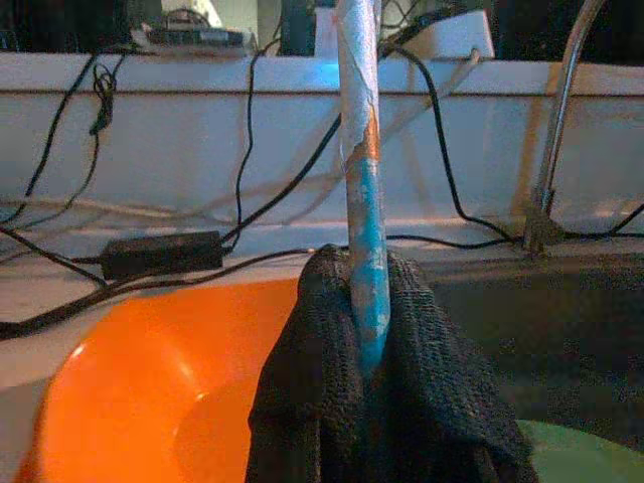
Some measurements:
What depth would a depth sensor at the camera report for the white stick at (360, 201)? 8.1 cm.
Tell me the distance from the viewpoint to the surface at (579, 236). 57.5 cm.
Which one is more distant from the lens: the surface at (622, 104) or the surface at (198, 432)? The surface at (622, 104).
From the camera, how far is the surface at (83, 84)? 42.0 cm.
Is the surface at (424, 20) set back farther from the camera than the surface at (329, 345)? Return a boolean. True
Compute the depth of the surface at (154, 344) in camera coordinates. 26.0 cm.
